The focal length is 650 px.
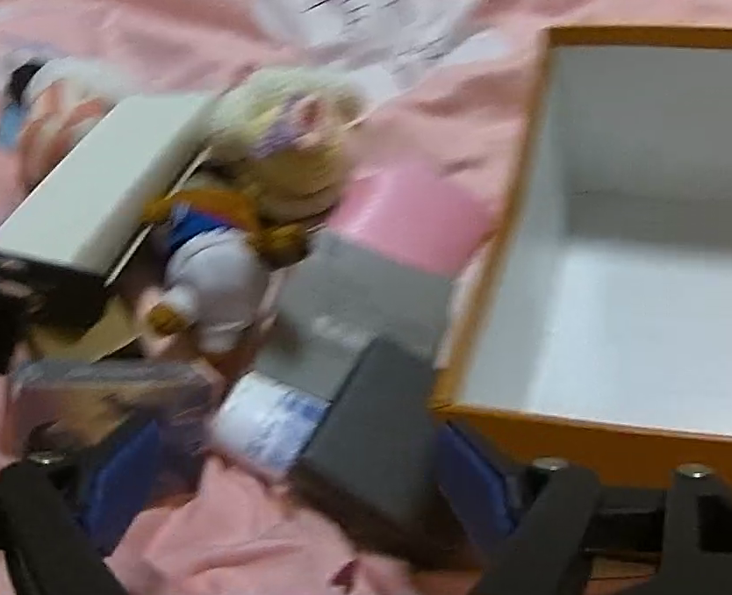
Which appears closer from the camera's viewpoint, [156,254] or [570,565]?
[570,565]

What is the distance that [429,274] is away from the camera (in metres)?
0.34

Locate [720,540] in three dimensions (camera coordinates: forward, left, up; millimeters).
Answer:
(77, -50, -33)

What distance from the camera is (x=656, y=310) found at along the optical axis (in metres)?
0.32

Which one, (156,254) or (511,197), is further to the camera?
(156,254)

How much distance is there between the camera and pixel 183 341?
30.5 centimetres

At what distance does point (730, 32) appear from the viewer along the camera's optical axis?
0.26 meters

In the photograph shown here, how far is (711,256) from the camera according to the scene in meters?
0.33

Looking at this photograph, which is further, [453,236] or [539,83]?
[453,236]

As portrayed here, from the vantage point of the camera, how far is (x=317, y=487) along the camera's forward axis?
0.26m

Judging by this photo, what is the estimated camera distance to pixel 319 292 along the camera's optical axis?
0.33m

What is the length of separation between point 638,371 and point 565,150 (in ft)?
0.45

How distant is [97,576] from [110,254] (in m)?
0.24

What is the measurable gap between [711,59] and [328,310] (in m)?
0.23

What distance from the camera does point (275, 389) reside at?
307mm

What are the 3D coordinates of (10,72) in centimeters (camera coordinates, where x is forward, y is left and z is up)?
(38.2, 24.0, 15.4)

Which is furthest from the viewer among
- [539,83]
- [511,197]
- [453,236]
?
[453,236]

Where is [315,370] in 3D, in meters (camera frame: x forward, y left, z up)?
(0.315, 0.024, -0.035)

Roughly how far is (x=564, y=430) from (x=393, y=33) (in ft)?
1.27

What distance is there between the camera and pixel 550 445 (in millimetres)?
189

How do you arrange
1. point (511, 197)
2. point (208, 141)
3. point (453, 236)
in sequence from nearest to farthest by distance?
point (511, 197)
point (208, 141)
point (453, 236)

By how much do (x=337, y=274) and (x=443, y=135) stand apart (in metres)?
0.14

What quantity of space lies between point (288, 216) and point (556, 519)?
0.30m
